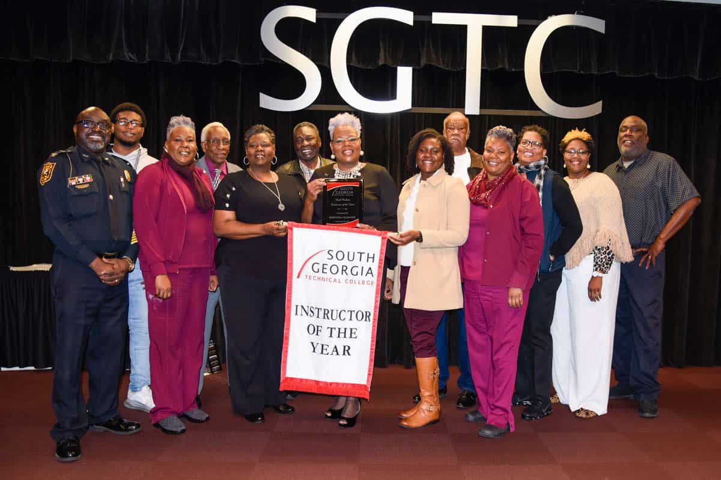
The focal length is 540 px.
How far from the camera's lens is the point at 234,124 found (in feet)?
16.2

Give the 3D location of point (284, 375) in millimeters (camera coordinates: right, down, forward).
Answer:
(-437, 777, 3119)

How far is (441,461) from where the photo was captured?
2.87 metres

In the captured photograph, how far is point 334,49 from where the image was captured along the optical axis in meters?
4.45

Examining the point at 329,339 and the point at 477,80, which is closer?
the point at 329,339

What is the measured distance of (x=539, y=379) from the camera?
3.51 metres

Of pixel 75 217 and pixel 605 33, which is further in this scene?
pixel 605 33

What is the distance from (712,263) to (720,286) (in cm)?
27

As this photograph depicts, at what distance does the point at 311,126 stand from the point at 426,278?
154 centimetres

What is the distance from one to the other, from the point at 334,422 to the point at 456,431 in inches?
29.9

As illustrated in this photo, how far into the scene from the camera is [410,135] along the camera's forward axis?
505cm

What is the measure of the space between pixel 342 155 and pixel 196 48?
2.23 m

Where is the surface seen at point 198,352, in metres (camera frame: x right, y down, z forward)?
(-0.99, 0.69, 3.33)

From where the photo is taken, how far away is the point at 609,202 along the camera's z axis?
3.47m

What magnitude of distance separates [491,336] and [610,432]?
3.21ft

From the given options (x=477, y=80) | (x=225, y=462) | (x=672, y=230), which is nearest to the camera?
(x=225, y=462)

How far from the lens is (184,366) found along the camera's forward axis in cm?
329

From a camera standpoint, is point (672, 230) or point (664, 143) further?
point (664, 143)

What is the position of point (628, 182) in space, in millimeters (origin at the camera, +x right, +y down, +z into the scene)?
(1906, -410, 3857)

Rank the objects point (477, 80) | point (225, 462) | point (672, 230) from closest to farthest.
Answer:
point (225, 462) → point (672, 230) → point (477, 80)

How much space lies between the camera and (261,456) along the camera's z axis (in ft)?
9.52

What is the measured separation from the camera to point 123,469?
2742 millimetres

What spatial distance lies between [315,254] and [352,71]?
2.48 m
